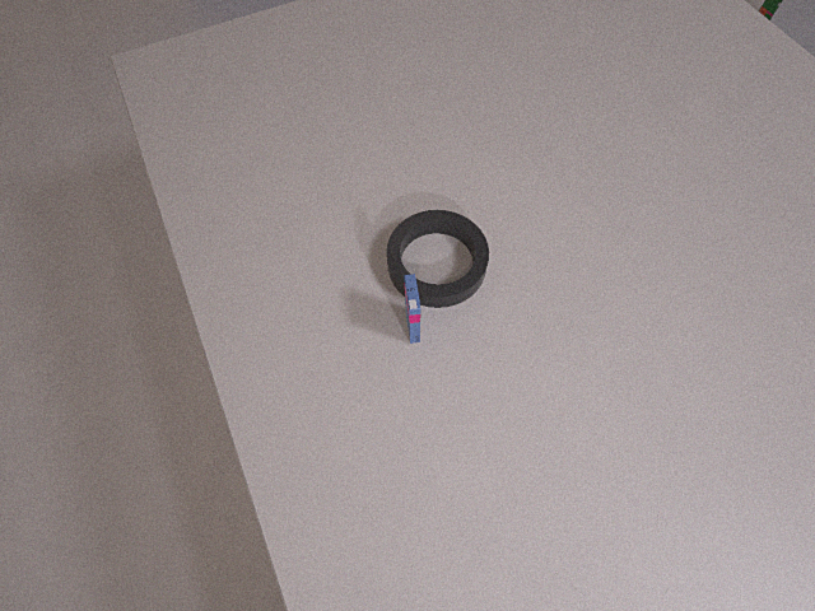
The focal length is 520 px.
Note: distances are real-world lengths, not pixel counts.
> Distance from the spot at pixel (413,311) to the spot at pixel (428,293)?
7 cm
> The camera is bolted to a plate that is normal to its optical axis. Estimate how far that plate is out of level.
27 degrees
